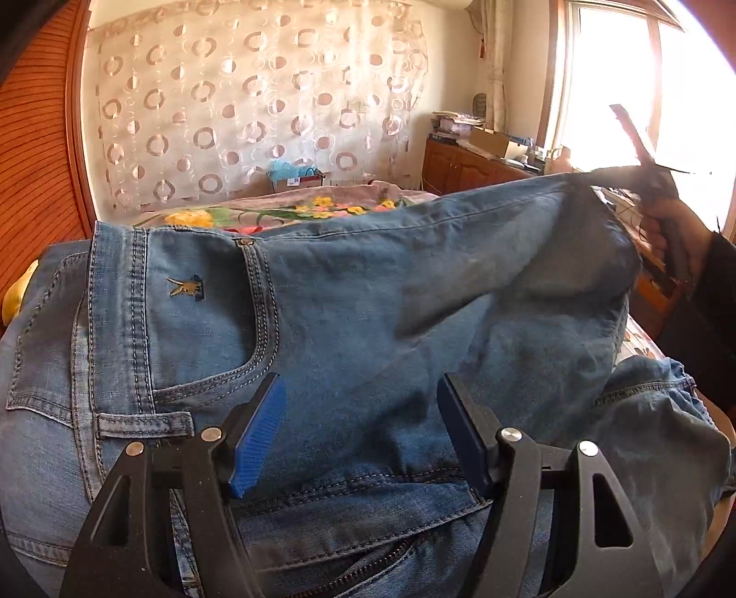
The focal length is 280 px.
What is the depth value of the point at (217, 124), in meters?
1.30 m
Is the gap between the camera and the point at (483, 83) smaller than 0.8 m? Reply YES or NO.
NO
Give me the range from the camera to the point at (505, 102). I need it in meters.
1.44 m
